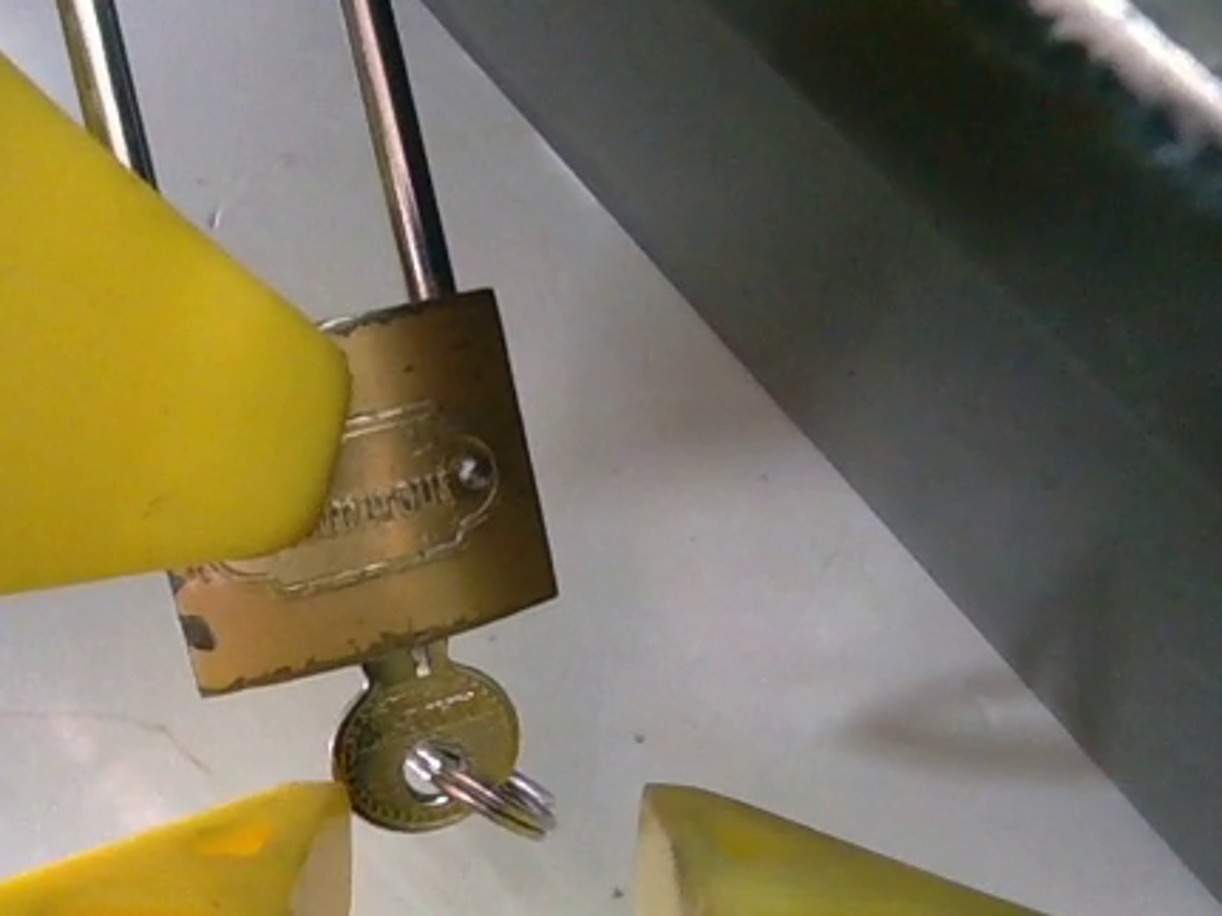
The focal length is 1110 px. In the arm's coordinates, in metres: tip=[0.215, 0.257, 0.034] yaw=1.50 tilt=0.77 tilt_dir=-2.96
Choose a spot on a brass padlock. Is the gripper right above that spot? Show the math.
Brass padlock: pixel (384, 483)
Spot straight below the gripper: (492, 838)
Gap right in the picture: about -0.004 m
Gap up in the picture: about 0.027 m
Picture right, in the arm's axes = (cos(yaw), sin(yaw)) = (cos(1.50), sin(1.50)) = (0.071, 0.997)
Picture up, in the arm's axes = (-sin(yaw), cos(yaw)) = (-0.997, 0.071)
Move = gap right * picture right + gap up * picture up = -0.004 * (0.071, 0.997) + 0.027 * (-0.997, 0.071) = (-0.027, -0.002) m
Target = tip + move = (0.215, 0.257) + (-0.027, -0.002) = (0.188, 0.255) m
Distance to move = sqrt((-0.027)^2 + (-0.002)^2) = 0.027 m
Lined up (within 0.02 m)? 0.027 >= 0.02, so no
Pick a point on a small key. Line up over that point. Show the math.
Small key: pixel (412, 735)
Spot straight below the gripper: (492, 838)
Gap right in the picture: about -0.005 m
Gap up in the picture: about 0.009 m
Picture right, in the arm's axes = (cos(yaw), sin(yaw)) = (cos(1.50), sin(1.50)) = (0.071, 0.997)
Picture up, in the arm's axes = (-sin(yaw), cos(yaw)) = (-0.997, 0.071)
Move = gap right * picture right + gap up * picture up = -0.005 * (0.071, 0.997) + 0.009 * (-0.997, 0.071) = (-0.009, -0.004) m
Target = tip + move = (0.215, 0.257) + (-0.009, -0.004) = (0.206, 0.253) m
Distance to move = sqrt((-0.009)^2 + (-0.004)^2) = 0.010 m
Lined up before the move (within 0.02 m)? 0.010 < 0.02, so yes
